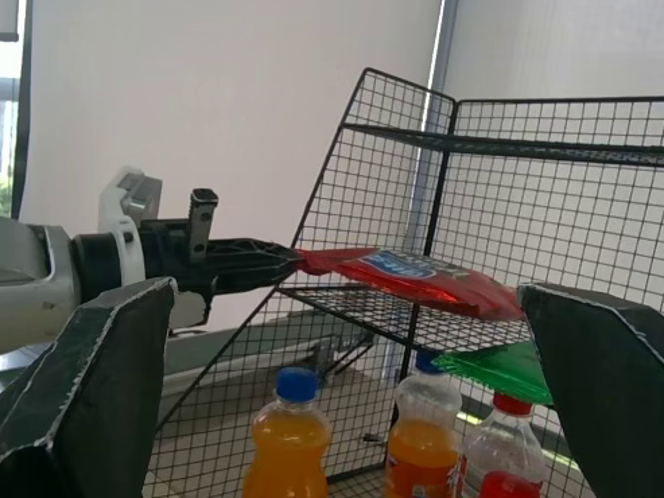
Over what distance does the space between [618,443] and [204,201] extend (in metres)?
0.228

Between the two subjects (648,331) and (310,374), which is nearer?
(648,331)

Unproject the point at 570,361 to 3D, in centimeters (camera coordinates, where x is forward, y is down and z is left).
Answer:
(8.9, 1.8, -3.9)

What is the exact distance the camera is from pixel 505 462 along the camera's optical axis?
0.396 m

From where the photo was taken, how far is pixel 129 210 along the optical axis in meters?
0.294

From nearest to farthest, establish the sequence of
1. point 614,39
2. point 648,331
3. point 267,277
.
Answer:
point 648,331
point 267,277
point 614,39

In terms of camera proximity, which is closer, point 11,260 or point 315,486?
point 11,260

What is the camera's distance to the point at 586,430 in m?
0.084

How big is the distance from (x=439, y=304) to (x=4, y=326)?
0.227 metres

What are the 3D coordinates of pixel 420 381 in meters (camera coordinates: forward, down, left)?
(0.460, 0.113, -0.075)

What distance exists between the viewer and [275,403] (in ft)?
1.258

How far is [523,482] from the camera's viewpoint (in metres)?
0.327

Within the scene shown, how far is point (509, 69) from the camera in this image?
86.4cm

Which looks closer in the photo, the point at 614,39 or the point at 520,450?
the point at 520,450

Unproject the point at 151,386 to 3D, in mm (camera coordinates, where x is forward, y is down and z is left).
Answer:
(86, 22, 29)

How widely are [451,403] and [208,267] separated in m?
0.261

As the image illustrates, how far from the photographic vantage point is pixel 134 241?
0.893 feet

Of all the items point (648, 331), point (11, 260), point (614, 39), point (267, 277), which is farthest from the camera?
point (614, 39)

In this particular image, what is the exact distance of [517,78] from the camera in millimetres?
852

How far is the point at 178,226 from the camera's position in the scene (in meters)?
0.291

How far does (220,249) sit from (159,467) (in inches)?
11.59

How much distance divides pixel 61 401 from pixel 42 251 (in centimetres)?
23.4

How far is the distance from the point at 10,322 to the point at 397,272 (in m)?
0.216
